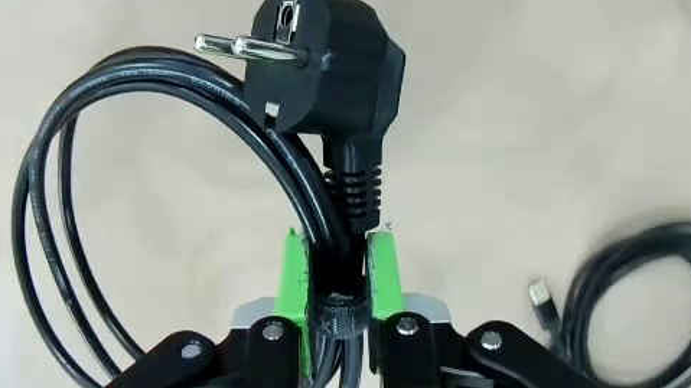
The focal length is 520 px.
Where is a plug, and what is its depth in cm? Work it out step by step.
Position in the image: (325, 67)
Opposite edges: (285, 132), (394, 42)
Apparent size = √((394 - 285)² + (132 - 42)²) = 141 px
Actual size ≈ 3.7 cm
Depth = focal length · actual size / apparent size = 520 · 3.7 / 141 = 13.6 cm
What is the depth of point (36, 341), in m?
0.342
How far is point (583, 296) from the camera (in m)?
0.315
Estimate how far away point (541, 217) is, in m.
0.320
